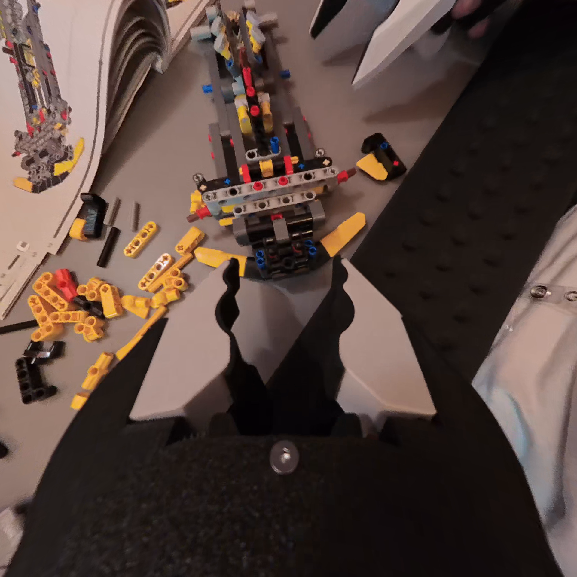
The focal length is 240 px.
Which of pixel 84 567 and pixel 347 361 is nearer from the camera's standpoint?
pixel 84 567

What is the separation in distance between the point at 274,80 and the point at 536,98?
0.192 metres

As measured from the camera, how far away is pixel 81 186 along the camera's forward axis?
18.5 centimetres

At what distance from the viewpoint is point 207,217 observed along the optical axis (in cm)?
18.5

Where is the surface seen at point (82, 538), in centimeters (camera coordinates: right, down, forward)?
(-3.4, 4.1, 4.0)

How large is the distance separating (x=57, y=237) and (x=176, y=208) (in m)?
0.091

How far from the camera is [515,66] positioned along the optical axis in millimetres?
181

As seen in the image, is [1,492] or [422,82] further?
[422,82]

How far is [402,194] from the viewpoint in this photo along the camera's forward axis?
6.71 inches

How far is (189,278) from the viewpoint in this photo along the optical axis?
17.7 cm

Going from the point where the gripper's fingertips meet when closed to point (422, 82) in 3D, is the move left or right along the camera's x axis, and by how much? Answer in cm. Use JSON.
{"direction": "right", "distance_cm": 11.2}

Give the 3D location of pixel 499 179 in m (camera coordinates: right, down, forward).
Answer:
(0.141, -0.073, 0.163)

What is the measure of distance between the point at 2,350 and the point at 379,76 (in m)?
0.357

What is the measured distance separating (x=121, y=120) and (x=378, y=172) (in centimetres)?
21.1

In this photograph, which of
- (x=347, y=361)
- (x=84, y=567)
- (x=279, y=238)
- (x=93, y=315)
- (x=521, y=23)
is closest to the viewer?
(x=84, y=567)

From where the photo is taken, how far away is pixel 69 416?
16.2cm

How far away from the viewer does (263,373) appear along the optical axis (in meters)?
0.163

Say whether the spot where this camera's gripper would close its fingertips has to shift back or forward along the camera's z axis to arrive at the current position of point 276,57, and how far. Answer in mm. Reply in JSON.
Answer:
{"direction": "forward", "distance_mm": 52}

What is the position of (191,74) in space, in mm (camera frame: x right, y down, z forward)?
(-83, -185, 209)

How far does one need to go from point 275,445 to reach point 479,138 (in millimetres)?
227

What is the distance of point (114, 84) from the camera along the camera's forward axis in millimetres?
179

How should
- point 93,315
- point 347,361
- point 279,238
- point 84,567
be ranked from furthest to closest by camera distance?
point 93,315 > point 279,238 > point 347,361 > point 84,567

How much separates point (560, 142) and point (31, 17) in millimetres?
380

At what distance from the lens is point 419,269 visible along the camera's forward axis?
153mm

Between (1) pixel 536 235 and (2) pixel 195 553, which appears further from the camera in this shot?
(1) pixel 536 235

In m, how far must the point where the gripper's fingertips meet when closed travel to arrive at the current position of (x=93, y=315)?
0.141

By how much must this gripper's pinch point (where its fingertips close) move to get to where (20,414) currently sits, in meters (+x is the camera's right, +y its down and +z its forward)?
(-0.180, 0.099, 0.010)
